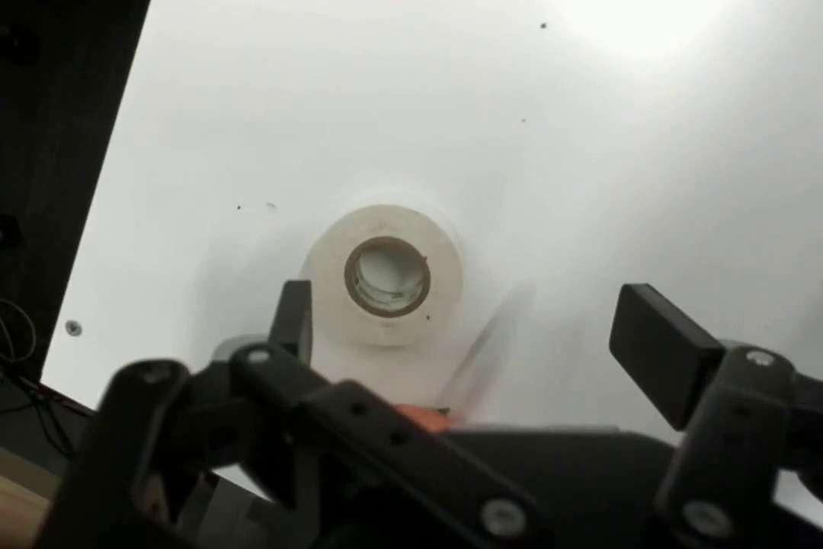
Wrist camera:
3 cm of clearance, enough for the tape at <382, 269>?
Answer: No.
